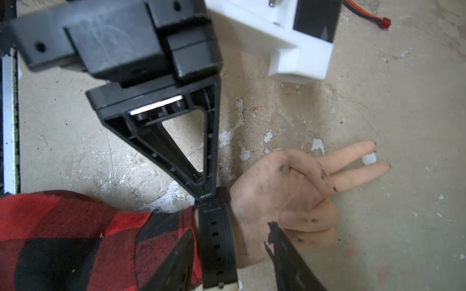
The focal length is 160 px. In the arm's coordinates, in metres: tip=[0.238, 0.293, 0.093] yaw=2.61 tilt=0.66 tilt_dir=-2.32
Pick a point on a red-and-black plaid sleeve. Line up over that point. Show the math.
Red-and-black plaid sleeve: pixel (76, 245)
Where the gripper would land: (230, 231)
Offset right in the image ≈ -0.098 m
Offset up in the image ≈ -0.009 m
Image right, in the arm's axes = (cos(yaw), sin(yaw)) = (cos(2.61), sin(2.61)) = (-0.862, 0.507)
Image up, in the arm's axes = (-sin(yaw), cos(yaw)) = (-0.507, -0.862)
Move = offset right × image right + offset up × image up = -0.098 × (-0.862, 0.507) + (-0.009) × (-0.507, -0.862) = (0.089, -0.042) m
Goal = tip + move = (0.238, 0.293) + (0.089, -0.042) = (0.327, 0.251) m
Length of the move = √(0.089² + (-0.042)²) = 0.098 m
Lined up before the move (within 0.02 m)? 0.098 ≥ 0.02, so no
